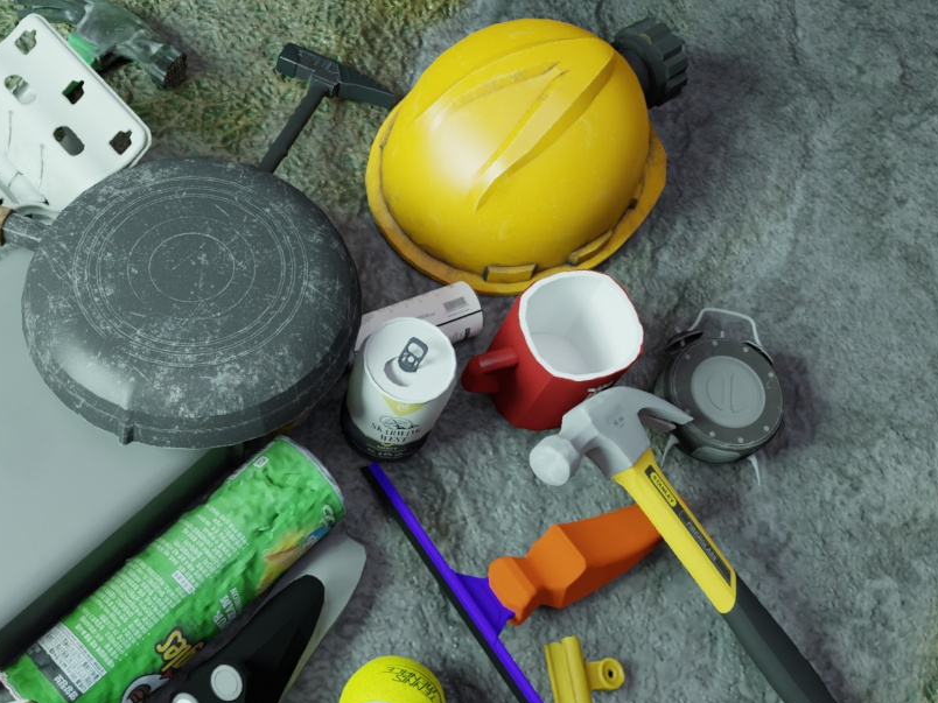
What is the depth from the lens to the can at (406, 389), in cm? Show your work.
Opposite edges: (398, 317), (398, 460)
Physical size parallel to the image plane ≈ 9.3 cm
Size in the image = 460 - 317 = 143 px
Focal length ≈ 1070 px
Distance from the camera = focal length * physical size / size in the image = 1070 * 9.3 / 143 = 69.6 cm
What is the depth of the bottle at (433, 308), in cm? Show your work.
Opposite edges: (353, 350), (481, 306)
Physical size parallel to the image plane ≈ 9.6 cm
Size in the image = sqrt((481 - 353)^2 + (350 - 306)^2) = 135 px
Distance from the camera = focal length * physical size / size in the image = 1070 * 9.6 / 135 = 76.1 cm
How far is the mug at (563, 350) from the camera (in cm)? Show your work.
Opposite edges: (613, 279), (507, 421)
Physical size parallel to the image plane ≈ 12.2 cm
Size in the image = sqrt((613 - 507)^2 + (421 - 279)^2) = 177 px
Distance from the camera = focal length * physical size / size in the image = 1070 * 12.2 / 177 = 73.8 cm
